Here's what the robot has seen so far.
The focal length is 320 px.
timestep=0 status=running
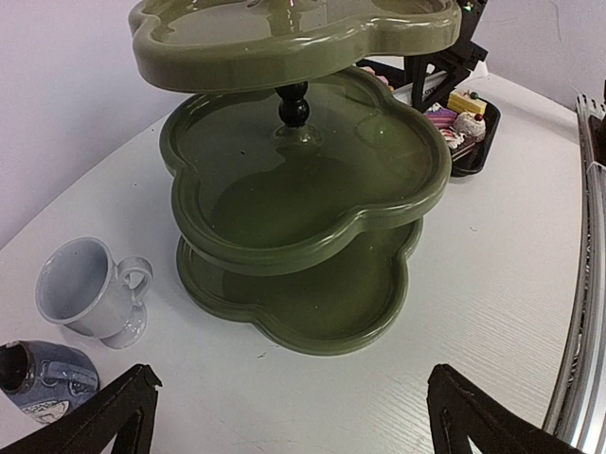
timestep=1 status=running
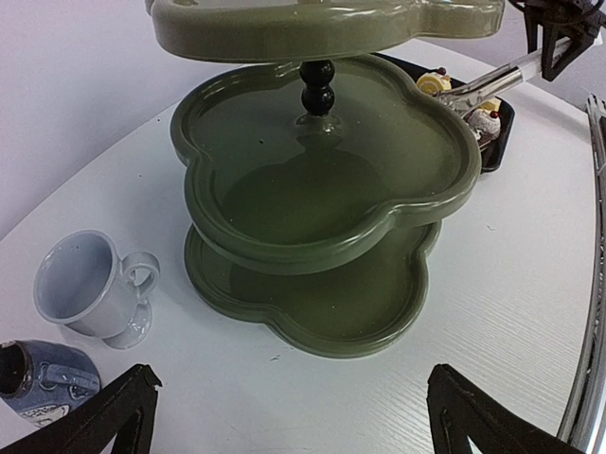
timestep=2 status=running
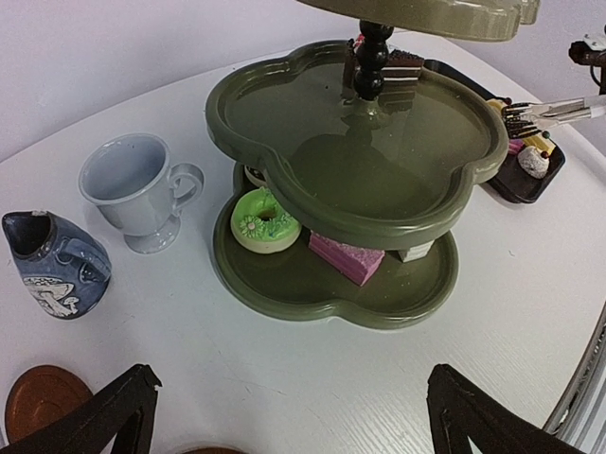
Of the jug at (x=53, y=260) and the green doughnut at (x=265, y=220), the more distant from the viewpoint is the green doughnut.
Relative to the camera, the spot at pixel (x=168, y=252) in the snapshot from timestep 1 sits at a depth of 338 mm.
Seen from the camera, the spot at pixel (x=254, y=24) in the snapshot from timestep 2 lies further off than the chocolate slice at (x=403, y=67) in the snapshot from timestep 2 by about 273 mm.
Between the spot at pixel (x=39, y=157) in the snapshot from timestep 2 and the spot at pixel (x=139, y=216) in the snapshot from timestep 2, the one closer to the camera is the spot at pixel (x=139, y=216) in the snapshot from timestep 2.
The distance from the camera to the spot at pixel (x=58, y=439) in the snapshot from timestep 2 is 47 mm.
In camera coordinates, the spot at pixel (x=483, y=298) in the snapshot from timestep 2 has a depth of 292 mm.
